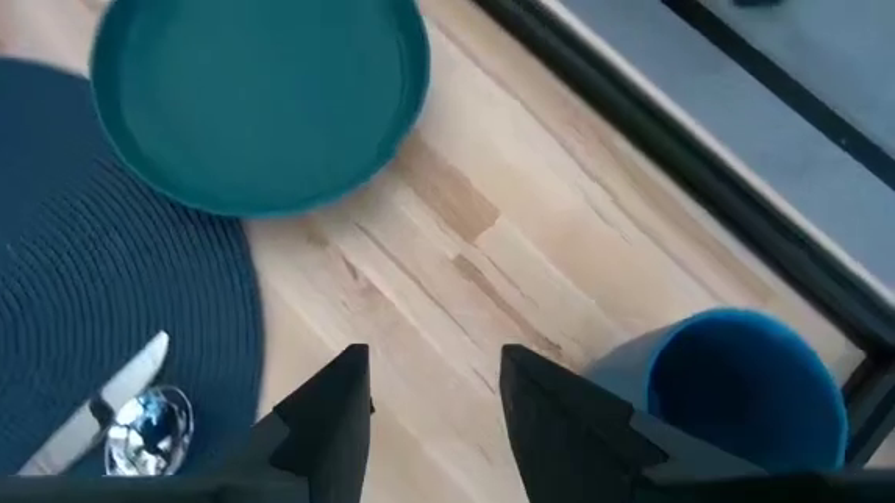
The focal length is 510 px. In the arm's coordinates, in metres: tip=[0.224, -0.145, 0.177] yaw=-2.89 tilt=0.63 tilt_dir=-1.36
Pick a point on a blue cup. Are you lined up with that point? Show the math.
Blue cup: at (723, 374)
Going straight down, the gripper lands at: (400, 405)
Offset right in the image ~ 0.156 m
Offset up in the image ~ 0.013 m
Image right, in the arm's axes = (cos(yaw), sin(yaw)) = (cos(-2.89), sin(-2.89)) = (-0.969, -0.249)
Image up, in the arm's axes = (-sin(yaw), cos(yaw)) = (0.249, -0.969)
Move = offset right * image right + offset up * image up = 0.156 * (-0.969, -0.249) + 0.013 * (0.249, -0.969) = (-0.148, -0.051) m
Target = tip + move = (0.224, -0.145) + (-0.148, -0.051) = (0.076, -0.196) m
Distance to move = sqrt((-0.148)**2 + (-0.051)**2) = 0.157 m
Lined up (within 0.02 m)? 0.157 >= 0.02, so no
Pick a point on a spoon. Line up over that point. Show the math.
Spoon: at (150, 431)
Going straight down, the gripper lands at: (400, 405)
Offset right in the image ~ -0.125 m
Offset up in the image ~ -0.014 m
Image right, in the arm's axes = (cos(yaw), sin(yaw)) = (cos(-2.89), sin(-2.89)) = (-0.969, -0.249)
Image up, in the arm's axes = (-sin(yaw), cos(yaw)) = (0.249, -0.969)
Move = offset right * image right + offset up * image up = -0.125 * (-0.969, -0.249) + (-0.014) * (0.249, -0.969) = (0.118, 0.045) m
Target = tip + move = (0.224, -0.145) + (0.118, 0.045) = (0.342, -0.100) m
Distance to move = sqrt(0.118**2 + 0.045**2) = 0.126 m
Lined up already (within 0.02 m)? 0.126 >= 0.02, so no
